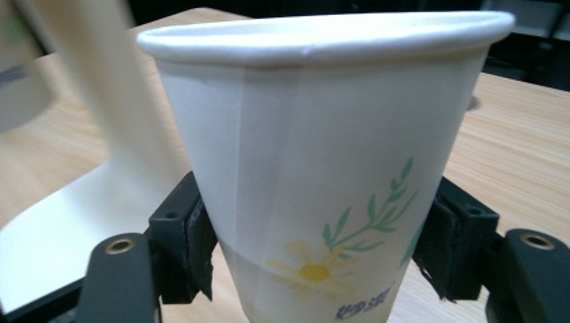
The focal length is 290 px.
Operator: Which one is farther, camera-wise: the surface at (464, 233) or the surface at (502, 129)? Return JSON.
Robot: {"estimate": "surface at (502, 129)"}
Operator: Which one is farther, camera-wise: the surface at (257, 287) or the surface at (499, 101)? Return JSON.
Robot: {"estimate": "surface at (499, 101)"}
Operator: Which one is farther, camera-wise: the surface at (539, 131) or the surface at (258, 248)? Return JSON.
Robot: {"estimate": "surface at (539, 131)"}
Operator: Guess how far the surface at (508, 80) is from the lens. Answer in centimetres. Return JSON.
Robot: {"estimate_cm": 34.9}
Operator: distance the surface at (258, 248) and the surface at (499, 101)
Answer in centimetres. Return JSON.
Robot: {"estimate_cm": 35.9}
